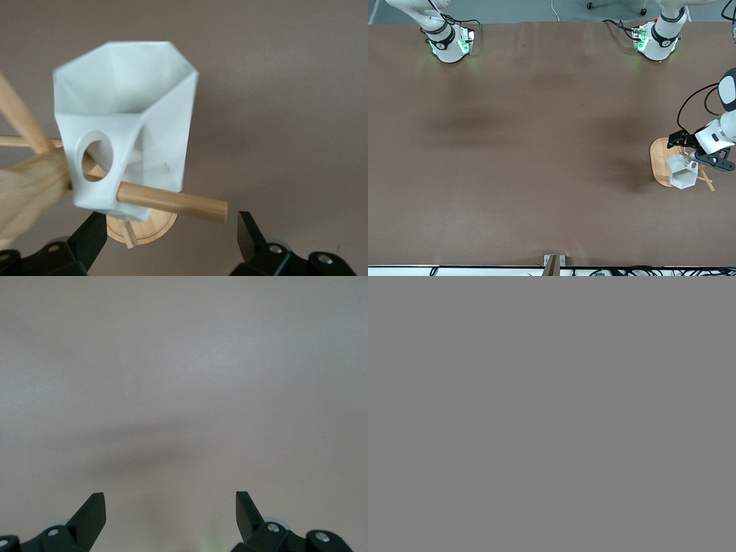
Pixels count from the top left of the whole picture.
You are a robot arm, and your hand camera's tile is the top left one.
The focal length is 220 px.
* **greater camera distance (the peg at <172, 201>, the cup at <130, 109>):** the cup
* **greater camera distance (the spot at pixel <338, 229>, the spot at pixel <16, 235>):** the spot at pixel <338, 229>
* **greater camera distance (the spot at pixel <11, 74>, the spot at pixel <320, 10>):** the spot at pixel <320, 10>
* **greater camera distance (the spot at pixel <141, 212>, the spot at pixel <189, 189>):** the spot at pixel <189, 189>
